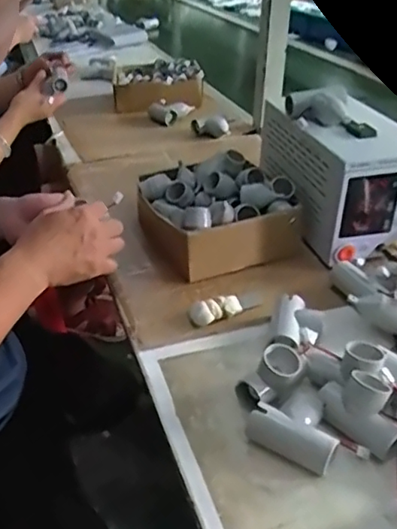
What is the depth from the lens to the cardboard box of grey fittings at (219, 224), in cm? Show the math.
Edge pixels: (140, 226), (295, 187)
Actual span parallel to the image plane ≈ 22.5 cm
Apparent span = √((295 - 140)² + (226 - 187)²) = 160 px
Focal length ≈ 550 px
Distance from the camera = focal length × actual span / apparent span = 550 × 22.5 / 160 = 77.3 cm
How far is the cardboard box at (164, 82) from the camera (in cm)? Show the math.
Edge pixels: (113, 88), (203, 81)
Actual span parallel to the image plane ≈ 22.8 cm
Apparent span = √((203 - 113)² + (88 - 81)²) = 90 px
Distance from the camera = focal length × actual span / apparent span = 550 × 22.8 / 90 = 139.3 cm
